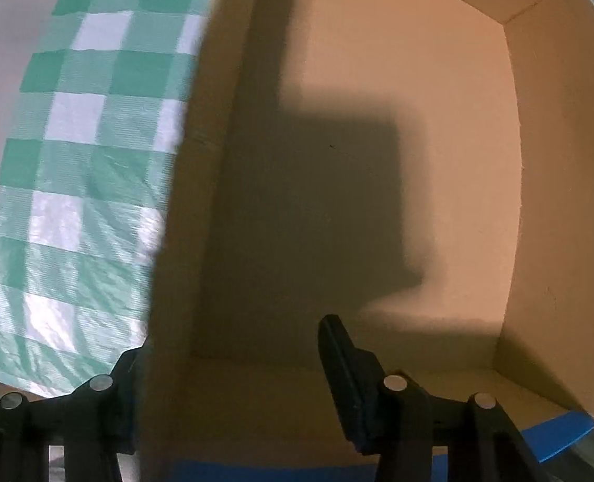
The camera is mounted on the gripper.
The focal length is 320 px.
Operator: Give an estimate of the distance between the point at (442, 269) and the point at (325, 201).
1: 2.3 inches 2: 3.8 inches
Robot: 2
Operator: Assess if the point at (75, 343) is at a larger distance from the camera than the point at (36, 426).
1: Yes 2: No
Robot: 1
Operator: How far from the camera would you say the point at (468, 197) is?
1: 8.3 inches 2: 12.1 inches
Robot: 1
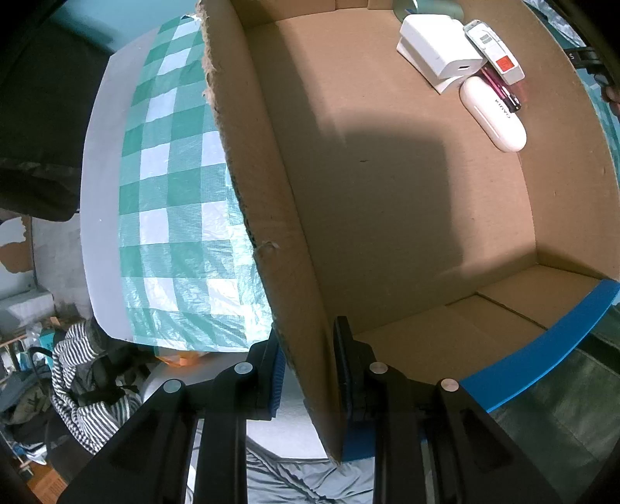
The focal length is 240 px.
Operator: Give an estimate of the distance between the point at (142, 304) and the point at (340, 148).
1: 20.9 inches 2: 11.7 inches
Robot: 2
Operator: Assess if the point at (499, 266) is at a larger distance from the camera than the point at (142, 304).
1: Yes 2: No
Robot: 2
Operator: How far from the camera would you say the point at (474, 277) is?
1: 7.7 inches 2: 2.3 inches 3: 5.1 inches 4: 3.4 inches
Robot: 1
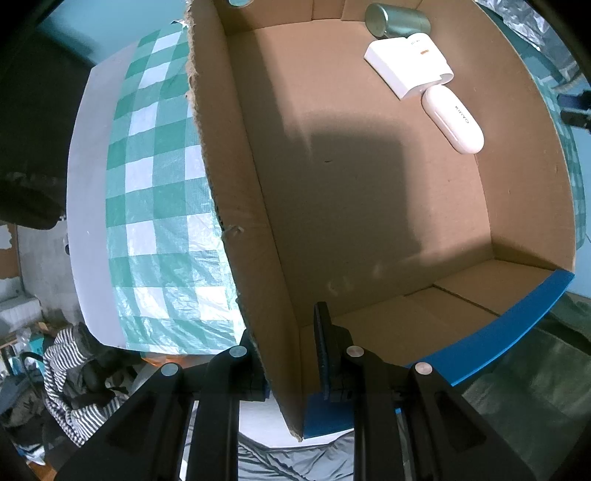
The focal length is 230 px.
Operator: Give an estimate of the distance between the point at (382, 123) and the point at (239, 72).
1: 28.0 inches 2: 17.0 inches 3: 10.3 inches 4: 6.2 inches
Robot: 4
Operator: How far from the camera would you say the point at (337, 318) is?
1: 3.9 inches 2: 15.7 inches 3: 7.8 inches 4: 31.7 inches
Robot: 3
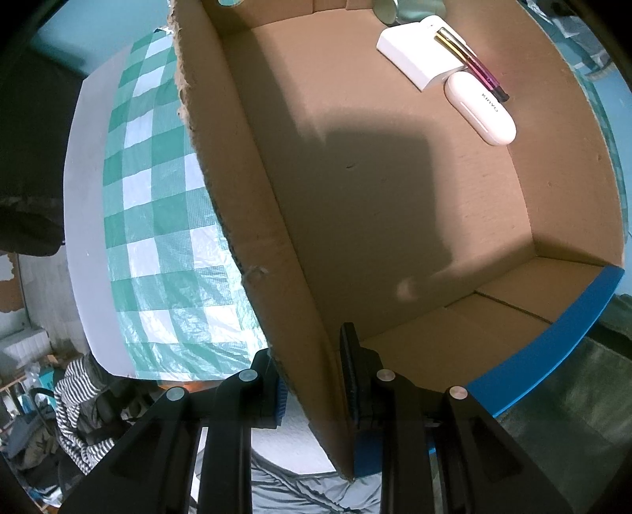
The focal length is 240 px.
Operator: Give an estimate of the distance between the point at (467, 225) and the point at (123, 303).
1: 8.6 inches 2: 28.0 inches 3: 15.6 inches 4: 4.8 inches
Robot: 3
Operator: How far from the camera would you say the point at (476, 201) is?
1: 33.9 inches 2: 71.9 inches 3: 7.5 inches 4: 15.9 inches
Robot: 3
